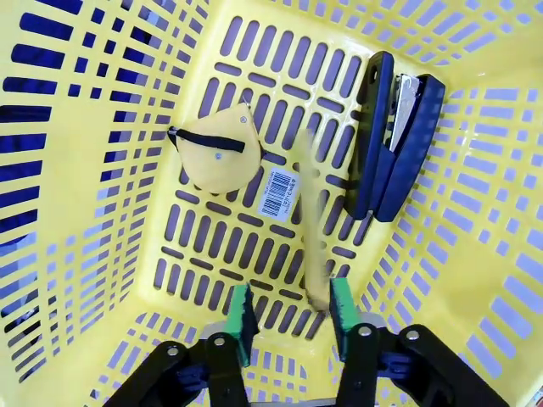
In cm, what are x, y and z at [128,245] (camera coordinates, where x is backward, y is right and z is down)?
(-22.4, -11.2, 3.1)

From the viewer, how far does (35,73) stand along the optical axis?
85 millimetres

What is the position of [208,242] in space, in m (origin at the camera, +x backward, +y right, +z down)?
(-0.256, -0.053, 0.030)

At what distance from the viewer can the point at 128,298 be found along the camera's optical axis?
249mm

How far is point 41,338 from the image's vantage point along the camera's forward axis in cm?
13.7

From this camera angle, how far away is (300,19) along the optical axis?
0.659 ft

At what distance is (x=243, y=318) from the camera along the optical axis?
0.121 meters

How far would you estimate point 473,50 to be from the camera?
0.144 m

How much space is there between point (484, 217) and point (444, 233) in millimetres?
34

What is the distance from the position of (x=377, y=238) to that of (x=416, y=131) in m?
0.095

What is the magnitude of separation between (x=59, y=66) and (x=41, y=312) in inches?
5.26

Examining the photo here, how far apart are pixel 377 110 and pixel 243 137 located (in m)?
0.094

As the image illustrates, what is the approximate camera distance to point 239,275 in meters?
0.263

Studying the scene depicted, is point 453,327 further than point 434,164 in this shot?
No

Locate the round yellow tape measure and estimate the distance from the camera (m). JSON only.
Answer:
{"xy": [216, 156], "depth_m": 0.214}

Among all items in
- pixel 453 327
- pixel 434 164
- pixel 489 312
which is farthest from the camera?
pixel 434 164

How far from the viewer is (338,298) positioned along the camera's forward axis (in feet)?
0.413

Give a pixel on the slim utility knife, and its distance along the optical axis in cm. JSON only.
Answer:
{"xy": [310, 230], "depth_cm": 24.0}

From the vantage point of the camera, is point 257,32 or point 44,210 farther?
point 257,32

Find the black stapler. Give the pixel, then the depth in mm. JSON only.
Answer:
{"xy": [398, 148], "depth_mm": 201}
